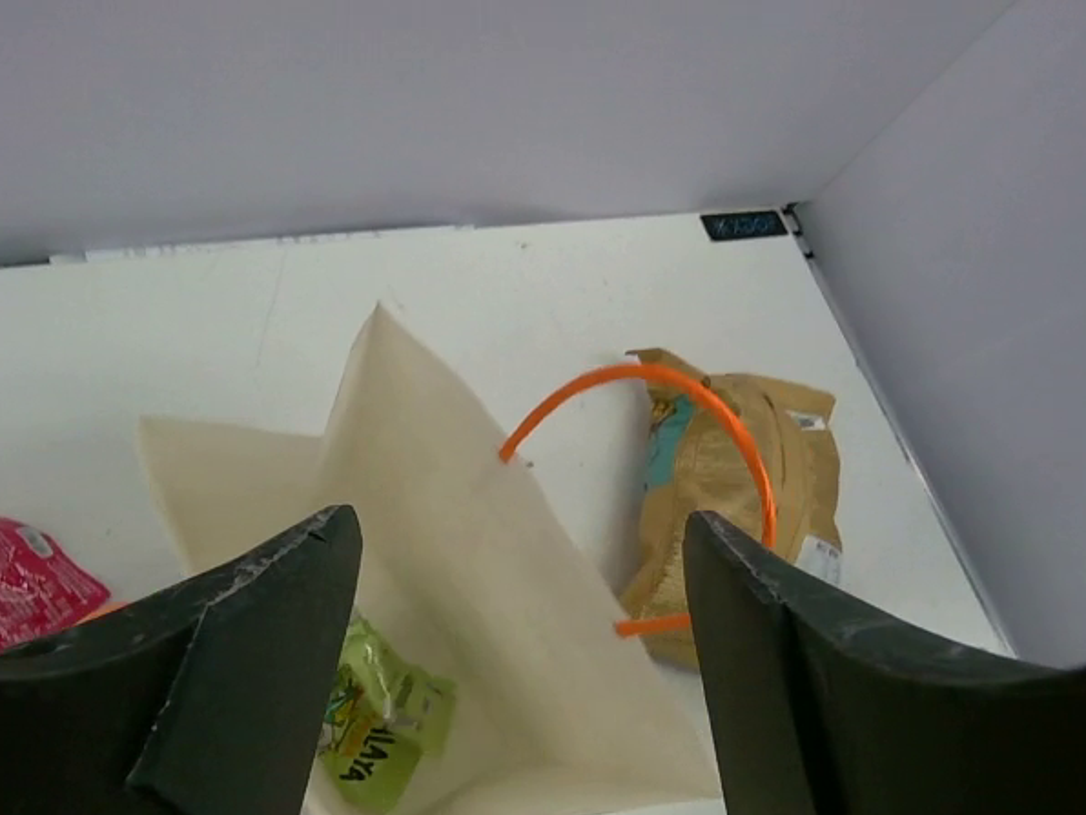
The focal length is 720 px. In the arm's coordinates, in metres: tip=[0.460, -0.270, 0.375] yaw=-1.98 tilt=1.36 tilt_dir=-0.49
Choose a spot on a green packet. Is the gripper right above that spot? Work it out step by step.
Green packet: at (379, 715)
Spot straight below the gripper: (329, 705)
Gap right in the picture ≈ 0.028 m
Gap up in the picture ≈ -0.007 m
Picture right, in the arm's axes = (cos(yaw), sin(yaw)) = (cos(-1.98), sin(-1.98)) = (-0.398, -0.917)
Picture up, in the arm's axes = (-sin(yaw), cos(yaw)) = (0.917, -0.398)
Move = gap right × picture right + gap up × picture up = 0.028 × (-0.398, -0.917) + (-0.007) × (0.917, -0.398) = (-0.018, -0.023) m
New position = tip + move = (0.460, -0.270) + (-0.018, -0.023) = (0.442, -0.293) m
Length of the move = √((-0.018)² + (-0.023)²) = 0.029 m
Lined up (within 0.02 m)? 0.029 ≥ 0.02, so no
